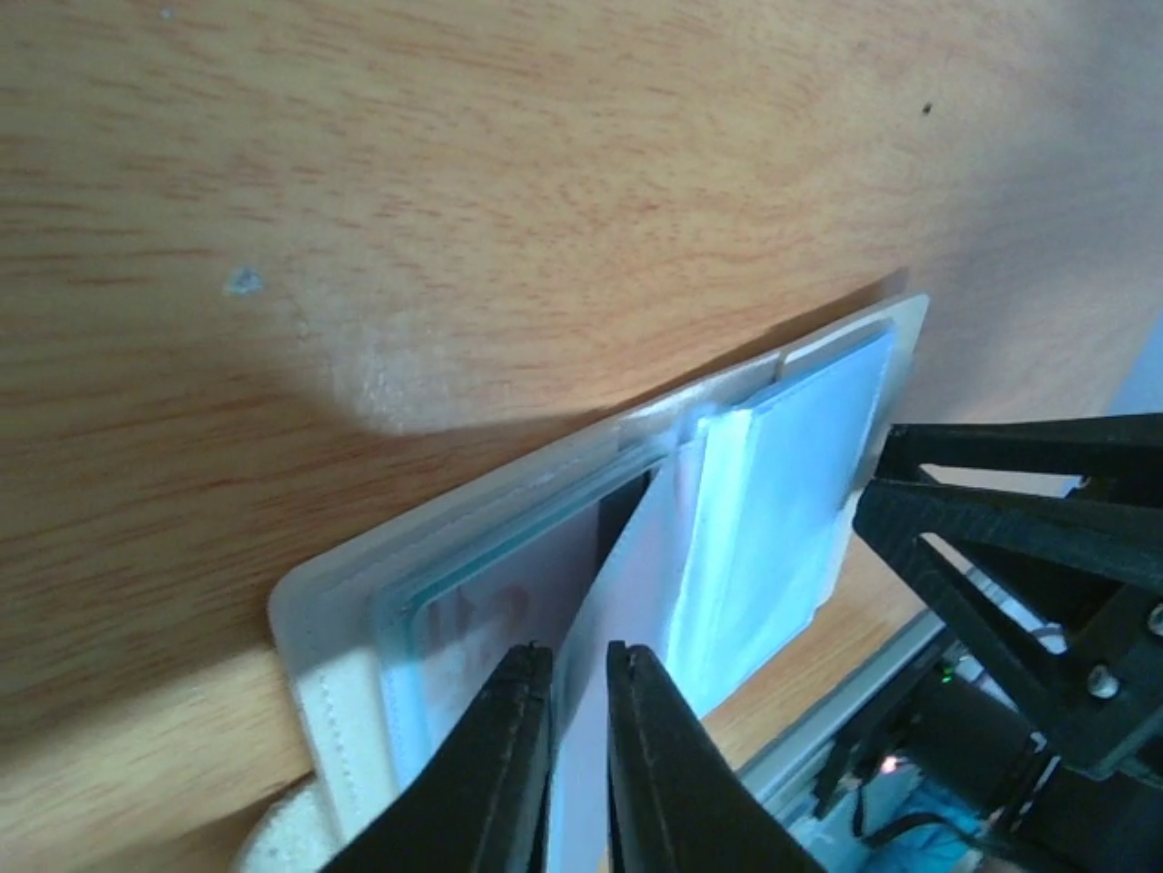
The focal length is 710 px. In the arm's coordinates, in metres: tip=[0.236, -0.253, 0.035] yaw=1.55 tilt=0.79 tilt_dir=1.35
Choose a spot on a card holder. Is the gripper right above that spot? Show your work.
Card holder: pixel (357, 613)
Spot straight below the gripper: (488, 601)
Error right in the picture ≈ -0.018 m
Error up in the picture ≈ 0.010 m
Picture right, in the arm's axes = (cos(yaw), sin(yaw)) = (cos(1.55), sin(1.55)) = (0.021, 1.000)
Picture up, in the arm's axes = (-sin(yaw), cos(yaw)) = (-1.000, 0.021)
Move = error right × picture right + error up × picture up = -0.018 × (0.021, 1.000) + 0.010 × (-1.000, 0.021) = (-0.010, -0.018) m
New position = tip + move = (0.236, -0.253) + (-0.010, -0.018) = (0.226, -0.271) m
Distance to move = √((-0.010)² + (-0.018)²) = 0.021 m
Lined up (within 0.02 m)? 0.021 ≥ 0.02, so no
